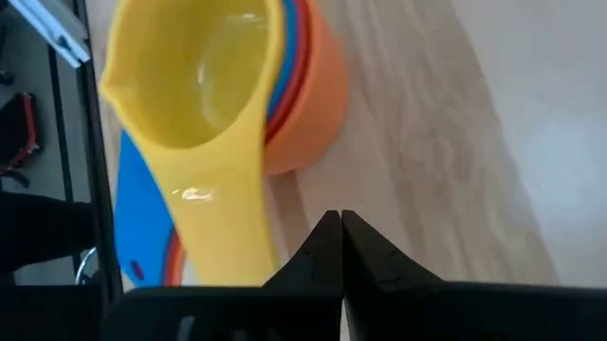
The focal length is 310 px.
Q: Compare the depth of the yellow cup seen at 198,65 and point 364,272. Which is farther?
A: yellow cup seen at 198,65
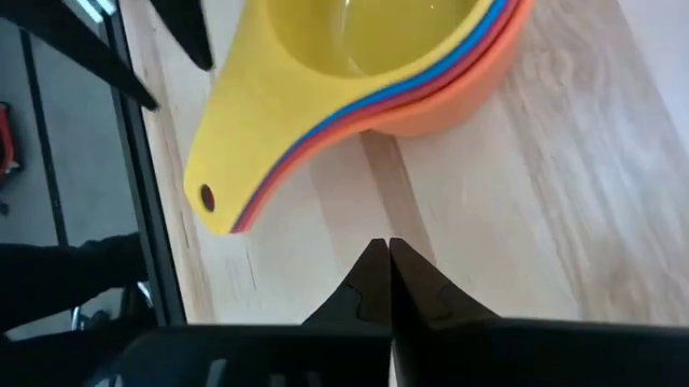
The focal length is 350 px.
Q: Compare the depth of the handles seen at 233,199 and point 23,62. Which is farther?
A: point 23,62
